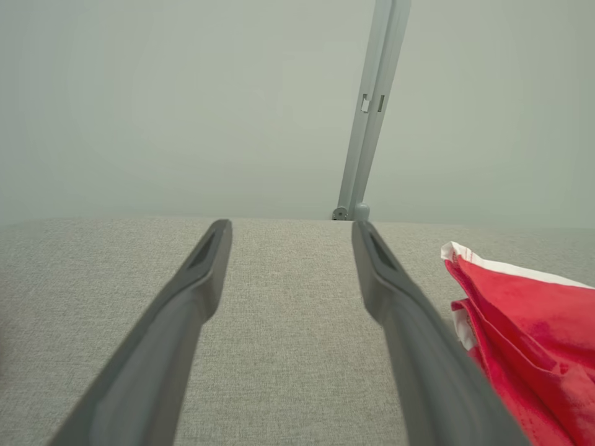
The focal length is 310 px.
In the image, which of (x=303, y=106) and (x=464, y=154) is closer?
(x=303, y=106)

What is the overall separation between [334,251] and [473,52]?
0.549 metres

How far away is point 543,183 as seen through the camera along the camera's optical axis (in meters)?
0.788

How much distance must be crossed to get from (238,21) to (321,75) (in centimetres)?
17.9

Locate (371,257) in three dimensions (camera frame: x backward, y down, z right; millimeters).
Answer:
(-89, 10, 21)

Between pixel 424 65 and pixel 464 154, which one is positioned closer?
pixel 424 65

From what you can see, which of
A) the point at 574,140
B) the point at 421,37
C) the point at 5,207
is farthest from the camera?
the point at 574,140

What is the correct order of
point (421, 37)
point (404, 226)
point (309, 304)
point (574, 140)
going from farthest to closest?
point (574, 140) → point (421, 37) → point (404, 226) → point (309, 304)

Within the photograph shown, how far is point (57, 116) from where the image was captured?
0.550 metres

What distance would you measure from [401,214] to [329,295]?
0.559 metres

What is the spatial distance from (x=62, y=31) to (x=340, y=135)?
54.6 cm

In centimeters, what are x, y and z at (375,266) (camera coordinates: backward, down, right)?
(-8.6, 1.2, 2.2)

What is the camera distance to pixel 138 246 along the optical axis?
12.79 inches

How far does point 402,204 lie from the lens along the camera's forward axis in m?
0.773

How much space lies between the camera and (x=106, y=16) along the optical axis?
482 millimetres

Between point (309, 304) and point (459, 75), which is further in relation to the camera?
point (459, 75)

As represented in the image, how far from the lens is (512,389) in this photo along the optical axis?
18.2cm

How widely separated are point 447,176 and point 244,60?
0.537 m

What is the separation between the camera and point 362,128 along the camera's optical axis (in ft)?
2.141

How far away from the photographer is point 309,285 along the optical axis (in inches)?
11.58

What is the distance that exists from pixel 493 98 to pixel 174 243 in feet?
2.331

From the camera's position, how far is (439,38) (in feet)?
1.920

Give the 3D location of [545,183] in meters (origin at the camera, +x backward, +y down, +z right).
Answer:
(-0.788, -0.101, 0.636)
